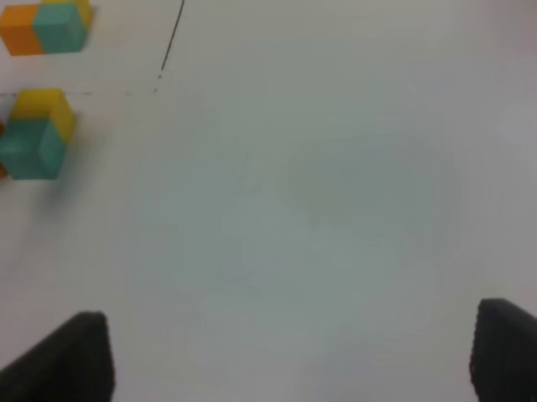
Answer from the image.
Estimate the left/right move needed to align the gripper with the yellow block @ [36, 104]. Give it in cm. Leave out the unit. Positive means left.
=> +20.2
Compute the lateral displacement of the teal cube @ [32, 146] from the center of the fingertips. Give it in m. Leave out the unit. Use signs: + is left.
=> +0.192
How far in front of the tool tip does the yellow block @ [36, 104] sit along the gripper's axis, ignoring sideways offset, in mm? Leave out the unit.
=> 343
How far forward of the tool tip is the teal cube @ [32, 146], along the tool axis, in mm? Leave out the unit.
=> 299
